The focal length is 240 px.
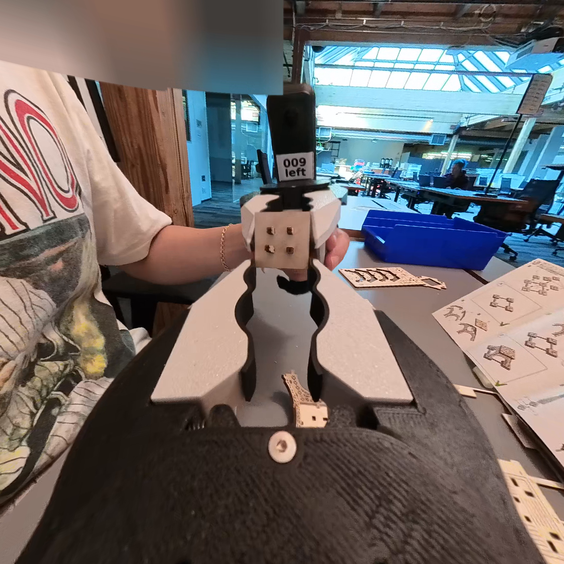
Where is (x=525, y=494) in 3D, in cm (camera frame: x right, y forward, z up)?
(18.7, 18.1, -16.3)

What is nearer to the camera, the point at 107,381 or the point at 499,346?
the point at 107,381

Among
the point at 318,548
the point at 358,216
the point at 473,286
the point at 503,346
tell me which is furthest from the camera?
the point at 358,216

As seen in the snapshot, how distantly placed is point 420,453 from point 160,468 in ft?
0.172

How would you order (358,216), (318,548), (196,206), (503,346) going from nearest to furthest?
(318,548), (503,346), (358,216), (196,206)

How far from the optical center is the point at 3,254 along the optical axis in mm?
184

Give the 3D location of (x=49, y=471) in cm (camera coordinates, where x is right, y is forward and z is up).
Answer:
(-17.1, 17.4, -13.9)

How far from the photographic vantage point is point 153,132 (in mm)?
732

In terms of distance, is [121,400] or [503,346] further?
[503,346]

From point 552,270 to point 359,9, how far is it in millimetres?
5481

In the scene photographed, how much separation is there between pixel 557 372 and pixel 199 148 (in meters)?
5.449

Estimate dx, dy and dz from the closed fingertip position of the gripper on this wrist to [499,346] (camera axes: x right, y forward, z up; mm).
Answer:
(272, 144, -96)

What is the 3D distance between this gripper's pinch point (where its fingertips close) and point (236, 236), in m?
0.211

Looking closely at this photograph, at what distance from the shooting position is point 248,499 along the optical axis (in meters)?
0.043

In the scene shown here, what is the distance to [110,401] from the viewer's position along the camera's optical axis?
6.2 centimetres

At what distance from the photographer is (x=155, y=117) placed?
2.344ft

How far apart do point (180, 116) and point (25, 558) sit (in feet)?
3.449

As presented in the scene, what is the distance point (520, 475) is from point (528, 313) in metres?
0.209

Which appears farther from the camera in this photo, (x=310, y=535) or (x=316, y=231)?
(x=316, y=231)

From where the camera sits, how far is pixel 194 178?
4528 millimetres

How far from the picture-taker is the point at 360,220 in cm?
97.5

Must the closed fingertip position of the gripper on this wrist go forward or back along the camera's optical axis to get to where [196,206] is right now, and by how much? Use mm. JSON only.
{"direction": "forward", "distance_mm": 4509}

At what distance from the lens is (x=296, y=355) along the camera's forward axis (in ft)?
0.977

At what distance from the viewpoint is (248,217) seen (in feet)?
0.528

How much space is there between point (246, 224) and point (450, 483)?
148mm

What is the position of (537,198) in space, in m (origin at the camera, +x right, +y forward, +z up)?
(3.090, 2.860, 1.006)

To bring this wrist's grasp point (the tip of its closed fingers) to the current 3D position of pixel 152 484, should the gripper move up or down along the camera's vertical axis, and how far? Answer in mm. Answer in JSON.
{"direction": "down", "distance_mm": 52}
